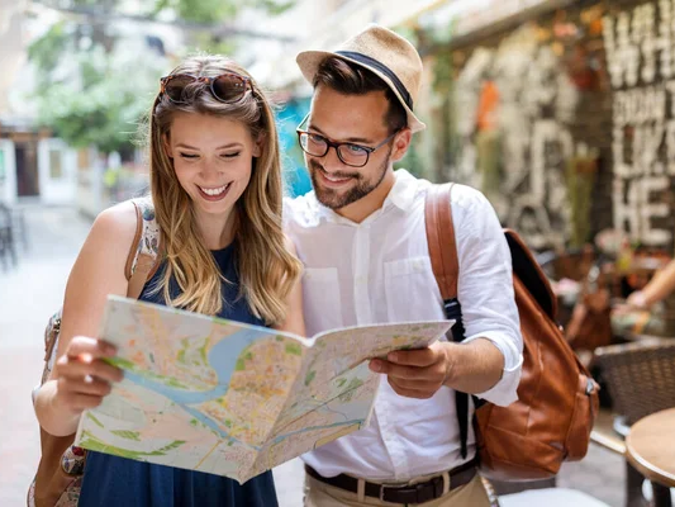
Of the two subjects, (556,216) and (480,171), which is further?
(480,171)

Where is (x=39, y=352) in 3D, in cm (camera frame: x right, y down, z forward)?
(-285, 95, 800)

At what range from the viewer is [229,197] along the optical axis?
5.23 ft

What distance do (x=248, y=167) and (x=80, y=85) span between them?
2352 cm

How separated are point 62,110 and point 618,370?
22.1m

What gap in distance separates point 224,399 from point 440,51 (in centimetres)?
948

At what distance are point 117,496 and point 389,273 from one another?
0.76 metres

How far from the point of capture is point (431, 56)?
34.5 feet

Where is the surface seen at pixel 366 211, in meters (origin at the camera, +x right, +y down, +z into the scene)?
(0.07, -0.10, 1.96)

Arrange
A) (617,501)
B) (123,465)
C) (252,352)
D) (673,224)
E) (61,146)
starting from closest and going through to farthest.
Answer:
1. (252,352)
2. (123,465)
3. (617,501)
4. (673,224)
5. (61,146)

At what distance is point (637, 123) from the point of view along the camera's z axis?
6.94 meters

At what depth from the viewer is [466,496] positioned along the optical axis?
1.97 m

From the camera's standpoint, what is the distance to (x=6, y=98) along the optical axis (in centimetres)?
1799

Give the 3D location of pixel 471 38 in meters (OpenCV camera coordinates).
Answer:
(1.57, -2.51, 9.71)

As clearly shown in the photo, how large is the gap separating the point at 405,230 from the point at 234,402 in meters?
0.81

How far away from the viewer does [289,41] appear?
12.9 meters

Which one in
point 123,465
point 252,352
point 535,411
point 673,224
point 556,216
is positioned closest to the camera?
point 252,352

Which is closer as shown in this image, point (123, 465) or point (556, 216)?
point (123, 465)

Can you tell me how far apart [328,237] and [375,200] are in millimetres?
141

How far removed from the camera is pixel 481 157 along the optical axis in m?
9.52

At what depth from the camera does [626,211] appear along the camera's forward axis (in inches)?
280

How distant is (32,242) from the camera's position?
21495 millimetres

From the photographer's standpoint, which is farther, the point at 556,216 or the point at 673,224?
the point at 556,216
